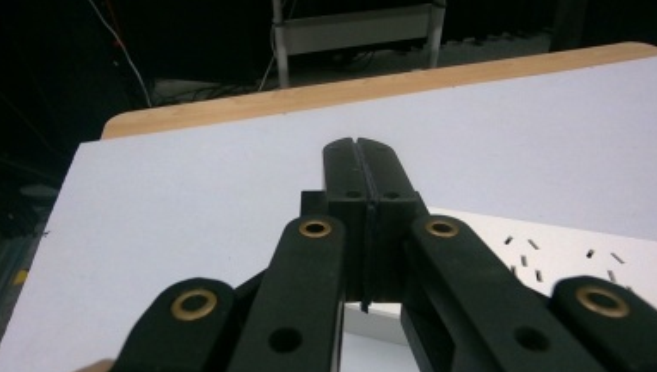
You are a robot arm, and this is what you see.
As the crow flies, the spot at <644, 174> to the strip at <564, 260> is 16.8 centimeters.
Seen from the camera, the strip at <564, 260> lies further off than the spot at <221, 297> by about 15.1 centimeters.
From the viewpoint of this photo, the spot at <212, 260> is 24.7 centimeters away.
